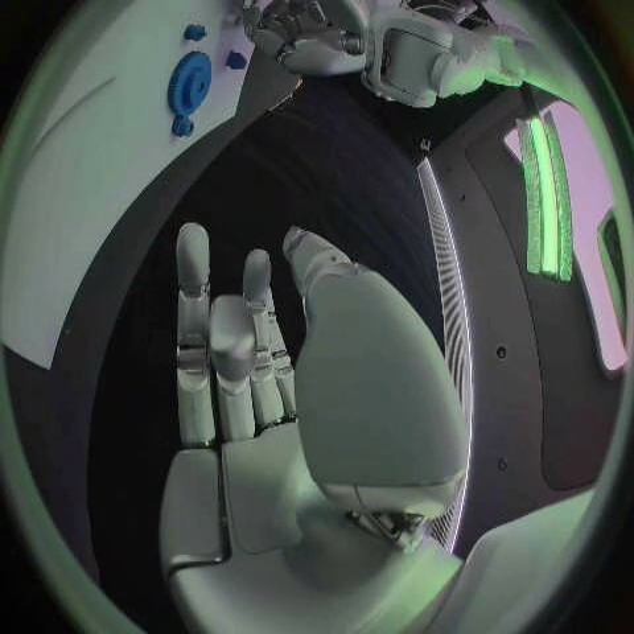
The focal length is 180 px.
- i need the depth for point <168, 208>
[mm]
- 202 mm or so.
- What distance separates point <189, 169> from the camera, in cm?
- I'd say 20.8 cm.
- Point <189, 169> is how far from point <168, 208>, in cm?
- That's roughly 6.1 cm.
